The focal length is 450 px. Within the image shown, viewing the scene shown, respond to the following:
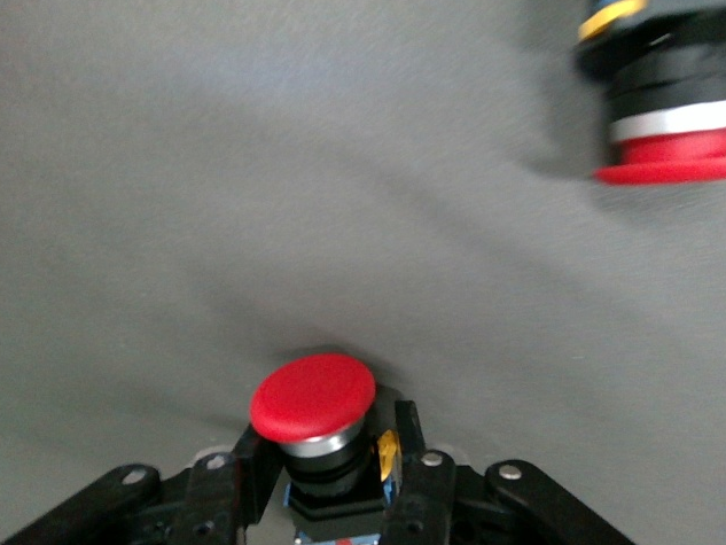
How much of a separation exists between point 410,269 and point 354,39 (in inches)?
2.77

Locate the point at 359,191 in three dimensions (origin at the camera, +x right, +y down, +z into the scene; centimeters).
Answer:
(-0.1, -2.5, 13.9)

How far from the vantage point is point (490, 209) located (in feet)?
0.46

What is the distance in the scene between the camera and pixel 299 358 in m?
0.15

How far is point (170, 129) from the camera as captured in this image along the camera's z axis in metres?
0.14

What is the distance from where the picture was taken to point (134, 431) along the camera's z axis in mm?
167

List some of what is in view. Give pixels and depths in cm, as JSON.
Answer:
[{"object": "red-capped button", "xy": [319, 427], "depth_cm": 12.2}]

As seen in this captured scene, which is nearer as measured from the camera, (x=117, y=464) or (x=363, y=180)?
(x=363, y=180)

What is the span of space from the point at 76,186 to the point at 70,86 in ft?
0.10

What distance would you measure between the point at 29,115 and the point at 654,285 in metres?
0.20

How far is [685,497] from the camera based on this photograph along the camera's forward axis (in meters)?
0.16

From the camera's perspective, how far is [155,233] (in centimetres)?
14.6

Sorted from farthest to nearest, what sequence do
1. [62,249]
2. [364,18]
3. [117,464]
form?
[117,464]
[62,249]
[364,18]

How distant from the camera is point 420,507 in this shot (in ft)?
0.29

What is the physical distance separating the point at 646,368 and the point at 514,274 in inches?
2.30

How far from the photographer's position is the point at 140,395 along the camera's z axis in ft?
0.54

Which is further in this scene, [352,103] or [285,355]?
[285,355]

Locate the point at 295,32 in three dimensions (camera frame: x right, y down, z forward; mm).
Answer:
(-19, -69, 128)
